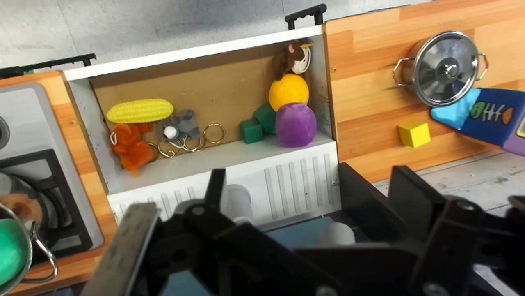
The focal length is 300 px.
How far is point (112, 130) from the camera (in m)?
0.450
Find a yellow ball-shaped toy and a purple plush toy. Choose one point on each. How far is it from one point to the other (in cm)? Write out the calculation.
Yellow ball-shaped toy: pixel (288, 89), depth ≈ 46.1 cm
Purple plush toy: pixel (296, 123), depth ≈ 43.1 cm
Difference across the image ≈ 5.5 cm
Depth difference = 46.1 − 43.1 = 3.0 cm
Total distance = √(difference across the image² + depth difference²) = √(5.5² + 3.0²) = 6.3 cm
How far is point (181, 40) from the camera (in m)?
0.864
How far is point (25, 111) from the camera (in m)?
0.339
